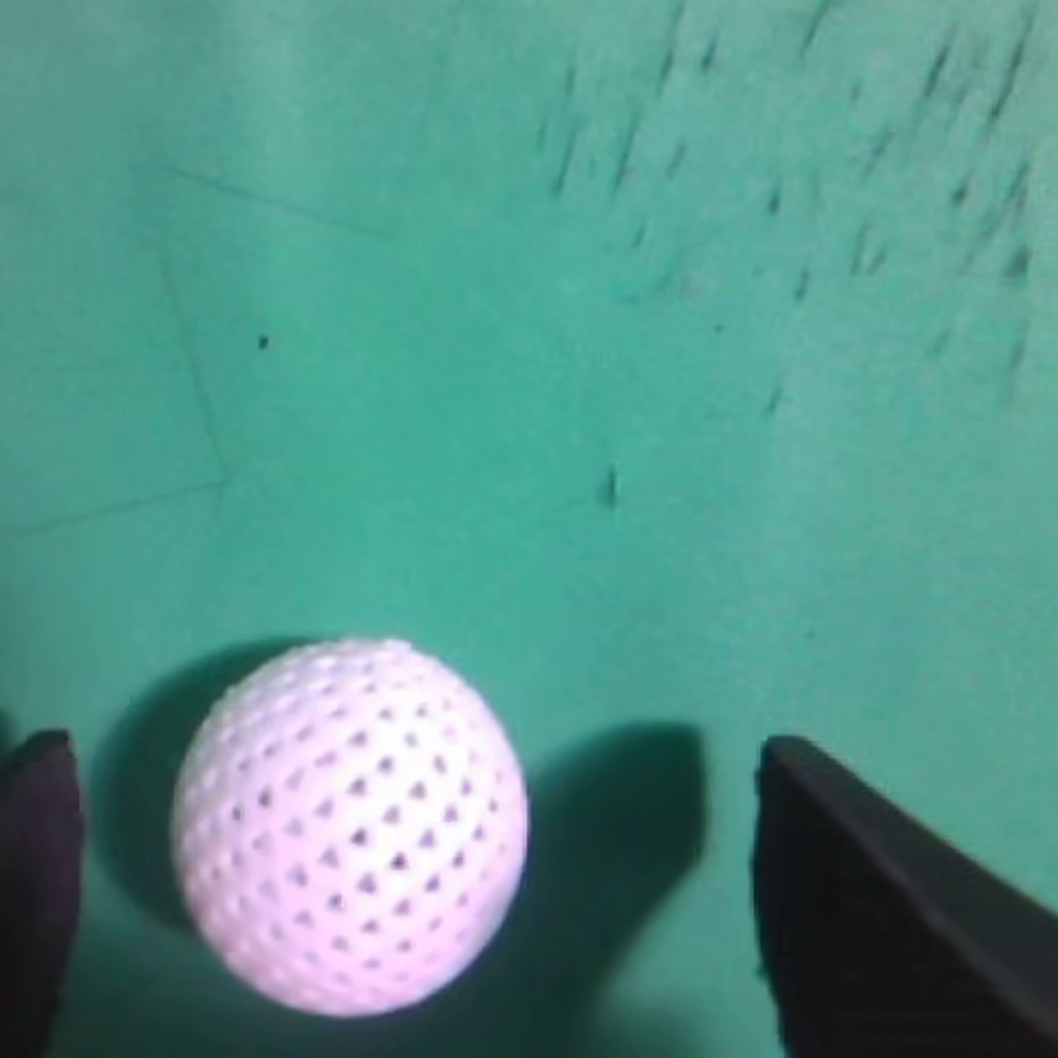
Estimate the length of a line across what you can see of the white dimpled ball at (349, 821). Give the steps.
Physical size ≈ 4.1 cm
Endpoints: (349, 640), (349, 1017)
Size in the image = 1017 - 640 = 377 px
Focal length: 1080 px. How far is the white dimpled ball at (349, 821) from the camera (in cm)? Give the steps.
Distance = focal length × physical size / size in the image = 1080 × 4.1 / 377 = 11.7 cm
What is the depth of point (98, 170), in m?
0.137
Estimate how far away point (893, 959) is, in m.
0.075
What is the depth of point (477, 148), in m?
0.131
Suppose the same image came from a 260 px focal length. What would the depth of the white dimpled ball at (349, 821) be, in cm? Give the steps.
Distance = focal length × physical size / size in the image = 260 × 4.1 / 377 = 2.8 cm
